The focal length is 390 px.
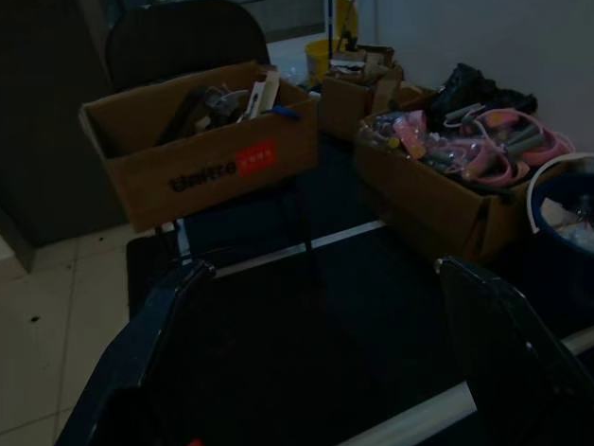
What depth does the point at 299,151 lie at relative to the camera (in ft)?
2.91

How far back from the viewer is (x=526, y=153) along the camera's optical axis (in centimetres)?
95.8

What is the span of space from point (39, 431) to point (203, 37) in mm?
1050

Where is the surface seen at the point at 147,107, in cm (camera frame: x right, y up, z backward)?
(-36.4, 28.1, -94.2)

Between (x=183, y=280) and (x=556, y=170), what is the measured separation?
1103mm

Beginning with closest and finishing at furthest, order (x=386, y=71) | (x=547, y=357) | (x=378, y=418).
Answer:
(x=547, y=357), (x=378, y=418), (x=386, y=71)

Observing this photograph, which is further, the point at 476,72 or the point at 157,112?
the point at 476,72

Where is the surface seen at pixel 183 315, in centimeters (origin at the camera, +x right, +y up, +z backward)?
(-2.3, -1.9, -8.0)

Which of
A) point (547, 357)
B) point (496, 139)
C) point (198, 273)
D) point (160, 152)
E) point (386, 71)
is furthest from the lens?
point (386, 71)

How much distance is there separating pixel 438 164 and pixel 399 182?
12.9 cm

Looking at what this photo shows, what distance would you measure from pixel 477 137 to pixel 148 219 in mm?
843

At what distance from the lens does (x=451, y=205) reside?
3.217 feet

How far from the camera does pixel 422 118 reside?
1.14 m

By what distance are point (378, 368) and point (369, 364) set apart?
0.97 inches

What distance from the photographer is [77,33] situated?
106.0 cm

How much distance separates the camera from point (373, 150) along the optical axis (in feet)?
3.73

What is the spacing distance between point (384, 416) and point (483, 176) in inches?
24.71

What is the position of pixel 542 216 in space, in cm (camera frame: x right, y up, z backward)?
(57.5, 1.6, -89.7)

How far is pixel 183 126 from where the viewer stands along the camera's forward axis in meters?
0.92

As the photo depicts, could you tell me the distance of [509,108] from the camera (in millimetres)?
1105

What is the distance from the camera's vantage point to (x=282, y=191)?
940 millimetres

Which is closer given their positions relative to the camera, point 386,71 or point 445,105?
point 445,105

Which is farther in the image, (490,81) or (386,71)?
(386,71)
